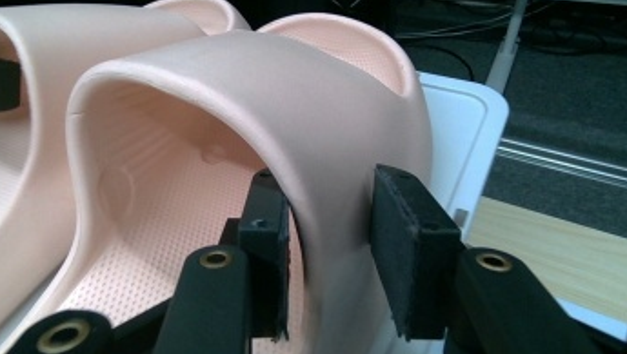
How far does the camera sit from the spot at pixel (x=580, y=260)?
34.3 centimetres
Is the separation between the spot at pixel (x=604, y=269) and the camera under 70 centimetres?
Yes
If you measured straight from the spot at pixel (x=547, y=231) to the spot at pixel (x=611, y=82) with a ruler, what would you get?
146.3 centimetres
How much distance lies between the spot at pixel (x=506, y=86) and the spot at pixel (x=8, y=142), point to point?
163.1 centimetres
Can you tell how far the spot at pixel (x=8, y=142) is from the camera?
17.7 centimetres
